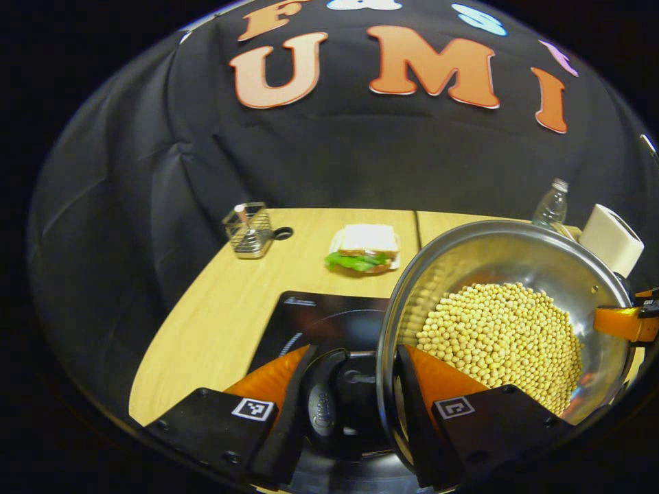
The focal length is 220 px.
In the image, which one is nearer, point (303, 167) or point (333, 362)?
point (333, 362)

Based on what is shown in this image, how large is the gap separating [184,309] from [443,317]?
1.498 ft

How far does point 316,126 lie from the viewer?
48.3 cm

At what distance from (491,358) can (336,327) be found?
201 mm

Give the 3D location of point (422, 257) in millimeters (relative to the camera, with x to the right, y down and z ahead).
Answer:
(73, 10, 160)

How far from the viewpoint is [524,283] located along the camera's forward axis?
0.597 feet

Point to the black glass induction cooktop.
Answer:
(316,316)

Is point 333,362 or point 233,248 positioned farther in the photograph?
point 233,248

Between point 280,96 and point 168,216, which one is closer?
point 280,96

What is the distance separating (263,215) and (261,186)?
0.23 metres

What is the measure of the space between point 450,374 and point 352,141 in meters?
0.56

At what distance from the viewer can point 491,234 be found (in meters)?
0.17

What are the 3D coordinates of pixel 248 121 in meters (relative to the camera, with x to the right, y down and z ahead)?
(-0.248, -0.411, 0.503)

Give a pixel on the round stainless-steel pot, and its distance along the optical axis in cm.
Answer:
[502,254], 18.6 cm

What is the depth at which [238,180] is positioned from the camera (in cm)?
64.9

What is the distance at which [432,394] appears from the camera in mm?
69

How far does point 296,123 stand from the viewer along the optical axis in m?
0.49

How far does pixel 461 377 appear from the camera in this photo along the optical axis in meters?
0.08

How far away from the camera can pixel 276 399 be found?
0.08 m
